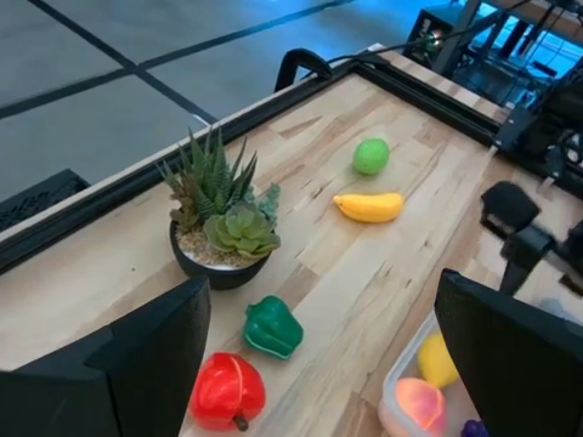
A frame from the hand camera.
1. Estimate the left/right move needed to align the gripper with the red fruit located at (227, 399). Measure in cm.
Left 5.3 cm.
2. How far off is the red fruit located at (227, 399) from whoever took this picture (cm)?
29.1 cm.
3. If the end effector should aim straight at the container located at (392, 414), what in-plane move is needed (cm)?
Right 7.2 cm, then down 18.4 cm.
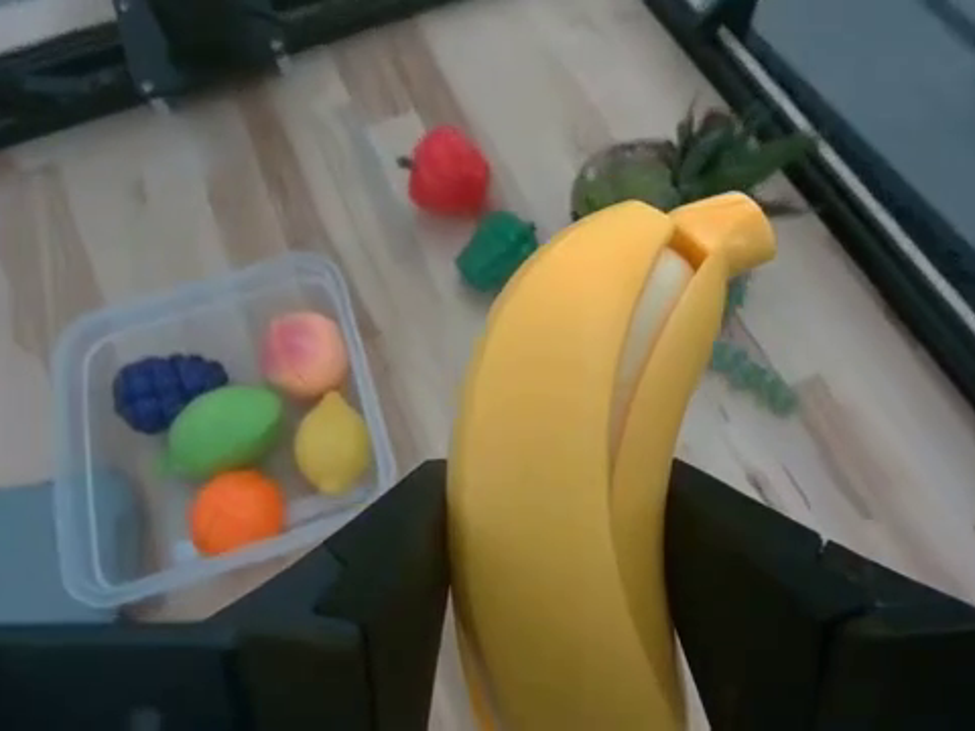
4. Estimate the left/right move needed to align the gripper with the yellow banana located at (592, 354). Measure in cm.
Right 0.3 cm.
5. How far off is the yellow banana located at (592, 354) from whoever took this picture (cm)?
8.5 cm.
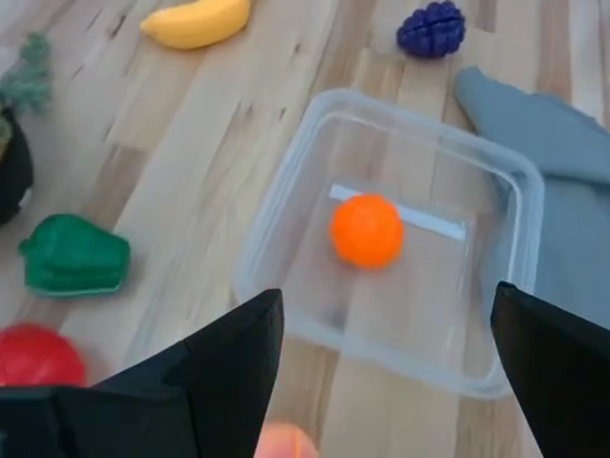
6. Estimate the left/right move needed to align the gripper with the red fruit located at (19, 356). Measure in cm.
Left 17.4 cm.
7. How far off is the orange toy fruit located at (366, 223) from whoever took this picture (cm)?
27.9 cm.
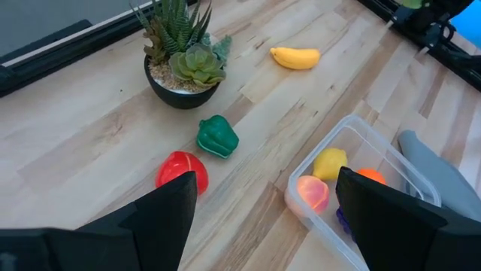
8. Estimate the left/right move needed to align the gripper with the red fruit located at (181, 162). Measure in cm.
Left 7.9 cm.
9. How far off is the container located at (356, 142) from whoever took this picture (cm)?
41.6 cm.
